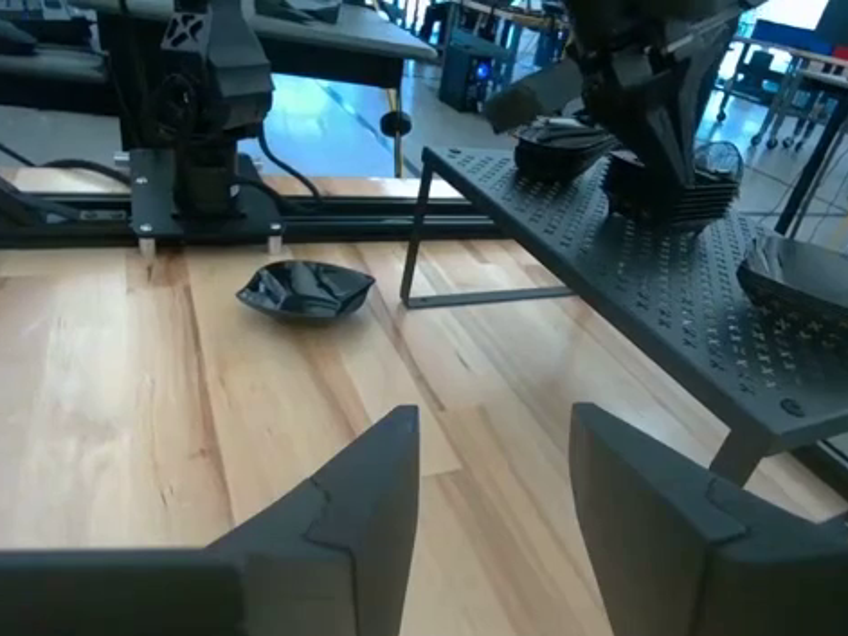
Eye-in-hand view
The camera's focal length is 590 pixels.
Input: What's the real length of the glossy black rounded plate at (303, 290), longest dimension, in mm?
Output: 98 mm.
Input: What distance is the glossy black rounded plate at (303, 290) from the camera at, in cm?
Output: 45.1 cm.
